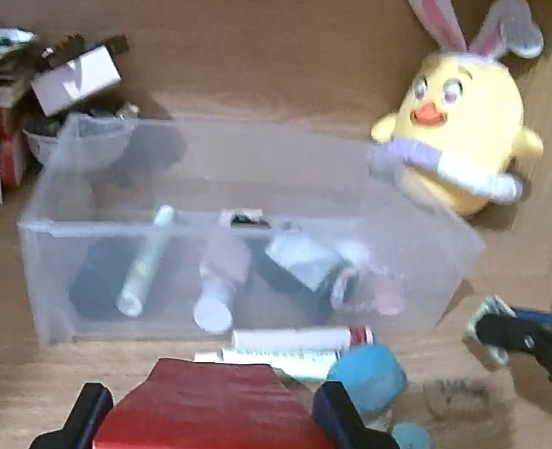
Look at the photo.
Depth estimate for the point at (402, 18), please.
47.2cm.

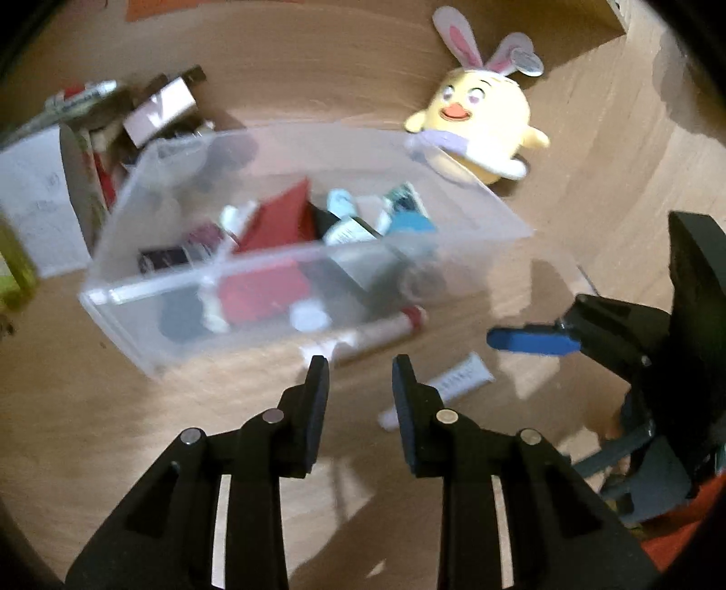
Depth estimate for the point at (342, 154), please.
23.7cm.

